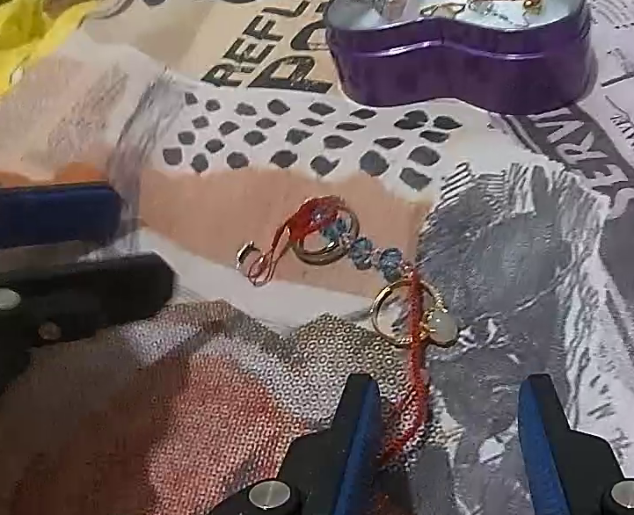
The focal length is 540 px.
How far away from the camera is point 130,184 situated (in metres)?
0.198

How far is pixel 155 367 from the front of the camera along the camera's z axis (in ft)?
0.511

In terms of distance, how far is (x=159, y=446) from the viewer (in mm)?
138

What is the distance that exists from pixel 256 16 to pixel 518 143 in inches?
6.78

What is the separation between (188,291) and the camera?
0.172m

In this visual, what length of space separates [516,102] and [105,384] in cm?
16.1

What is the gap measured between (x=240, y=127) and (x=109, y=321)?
0.110 metres

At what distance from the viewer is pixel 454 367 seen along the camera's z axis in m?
0.130

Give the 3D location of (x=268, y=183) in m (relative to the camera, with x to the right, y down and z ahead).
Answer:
(-0.017, -0.026, 0.190)

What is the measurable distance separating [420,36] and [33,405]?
0.569ft

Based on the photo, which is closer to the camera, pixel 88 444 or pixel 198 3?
pixel 88 444

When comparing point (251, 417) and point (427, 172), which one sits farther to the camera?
point (427, 172)

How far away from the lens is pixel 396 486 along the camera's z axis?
11.6 centimetres

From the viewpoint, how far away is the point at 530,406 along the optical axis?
9.9 centimetres

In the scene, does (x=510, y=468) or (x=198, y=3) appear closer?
(x=510, y=468)

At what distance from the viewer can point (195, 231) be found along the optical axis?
18.7 centimetres

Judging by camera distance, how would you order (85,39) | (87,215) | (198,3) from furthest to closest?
(198,3), (85,39), (87,215)

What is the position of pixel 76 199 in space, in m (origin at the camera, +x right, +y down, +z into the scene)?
(-0.076, -0.017, 0.157)

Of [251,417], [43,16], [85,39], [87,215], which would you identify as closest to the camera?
[251,417]

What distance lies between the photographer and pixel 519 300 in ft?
0.434

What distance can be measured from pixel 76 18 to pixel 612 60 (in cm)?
60.3

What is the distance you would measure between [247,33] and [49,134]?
0.365 feet

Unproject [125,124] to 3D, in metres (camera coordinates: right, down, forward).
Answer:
(-0.085, -0.056, 0.221)
